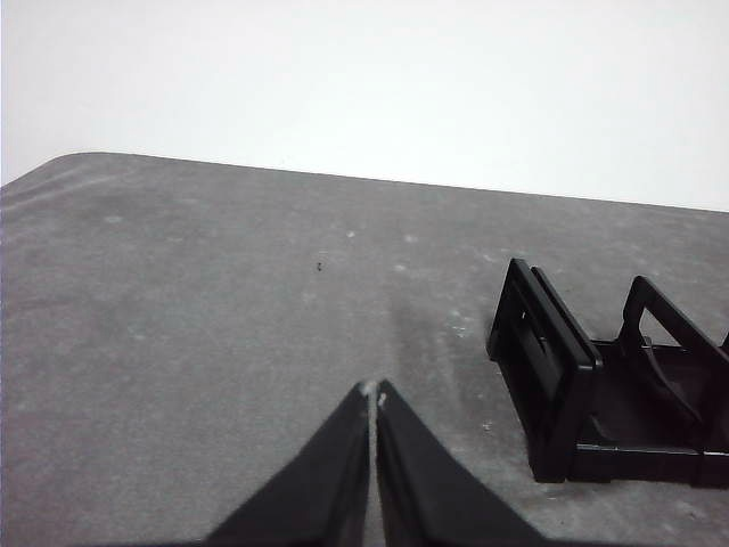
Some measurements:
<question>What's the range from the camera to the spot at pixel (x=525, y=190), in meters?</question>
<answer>0.729 meters.</answer>
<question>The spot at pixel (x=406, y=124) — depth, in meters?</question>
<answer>0.684 meters.</answer>
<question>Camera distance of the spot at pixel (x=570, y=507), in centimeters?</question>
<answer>26.8 centimeters.</answer>
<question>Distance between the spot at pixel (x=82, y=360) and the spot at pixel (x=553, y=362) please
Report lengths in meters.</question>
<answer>0.287 meters.</answer>
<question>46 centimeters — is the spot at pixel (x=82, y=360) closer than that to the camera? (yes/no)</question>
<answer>Yes.</answer>
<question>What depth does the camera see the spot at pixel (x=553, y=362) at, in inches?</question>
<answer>11.5 inches.</answer>
